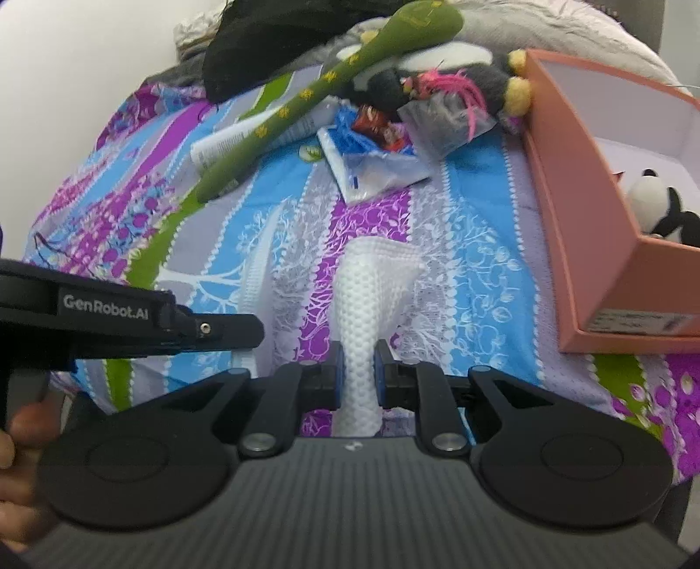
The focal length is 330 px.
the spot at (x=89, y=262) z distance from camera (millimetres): 351
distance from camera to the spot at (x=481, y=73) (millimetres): 307
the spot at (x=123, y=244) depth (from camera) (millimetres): 358
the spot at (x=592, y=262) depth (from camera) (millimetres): 164
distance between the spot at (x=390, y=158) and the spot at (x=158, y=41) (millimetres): 1872
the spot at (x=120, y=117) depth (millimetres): 681
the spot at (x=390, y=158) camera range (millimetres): 313
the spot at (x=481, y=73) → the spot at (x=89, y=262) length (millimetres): 573
